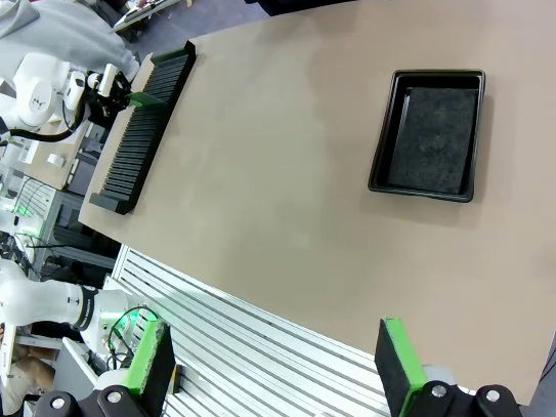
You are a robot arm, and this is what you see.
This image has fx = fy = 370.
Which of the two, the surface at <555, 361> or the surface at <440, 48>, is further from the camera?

The surface at <555, 361>

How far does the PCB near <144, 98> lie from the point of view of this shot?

Around 884 millimetres

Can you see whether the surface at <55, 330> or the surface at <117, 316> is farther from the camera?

The surface at <55, 330>

